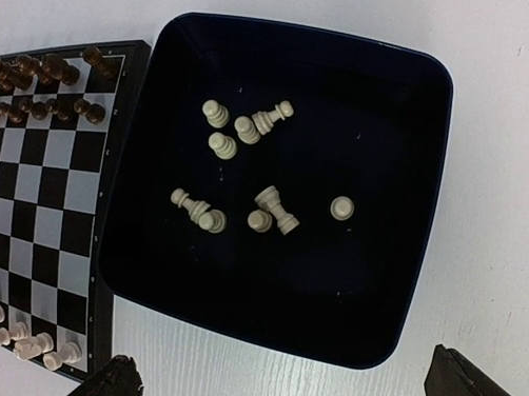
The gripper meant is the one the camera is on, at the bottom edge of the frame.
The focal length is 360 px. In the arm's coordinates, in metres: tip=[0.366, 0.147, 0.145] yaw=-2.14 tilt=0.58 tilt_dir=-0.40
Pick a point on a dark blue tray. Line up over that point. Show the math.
Dark blue tray: pixel (321, 293)
Spot straight below the gripper: (308, 294)
Error right in the image ≈ 0.009 m
Error up in the image ≈ 0.000 m
Image right, in the arm's axes = (cos(yaw), sin(yaw)) = (cos(-2.14), sin(-2.14)) = (-0.539, -0.842)
Image up, in the arm's axes = (-sin(yaw), cos(yaw)) = (0.842, -0.539)
Move = error right * image right + error up * image up = 0.009 * (-0.539, -0.842) + 0.000 * (0.842, -0.539) = (-0.005, -0.008) m
New position = tip + move = (0.366, 0.147) + (-0.005, -0.008) = (0.361, 0.139) m
Distance to move = sqrt((-0.005)^2 + (-0.008)^2) = 0.009 m
Lined up already (within 0.02 m)? 0.009 < 0.02, so yes
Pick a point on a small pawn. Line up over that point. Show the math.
Small pawn: pixel (221, 143)
Spot straight below the gripper: (308, 294)
Error right in the image ≈ -0.051 m
Error up in the image ≈ 0.099 m
Image right, in the arm's axes = (cos(yaw), sin(yaw)) = (cos(-2.14), sin(-2.14)) = (-0.539, -0.842)
Image up, in the arm's axes = (-sin(yaw), cos(yaw)) = (0.842, -0.539)
Move = error right * image right + error up * image up = -0.051 * (-0.539, -0.842) + 0.099 * (0.842, -0.539) = (0.111, -0.010) m
New position = tip + move = (0.366, 0.147) + (0.111, -0.010) = (0.477, 0.137) m
Distance to move = sqrt(0.111^2 + (-0.010)^2) = 0.111 m
Lined up already (within 0.02 m)? 0.111 >= 0.02, so no
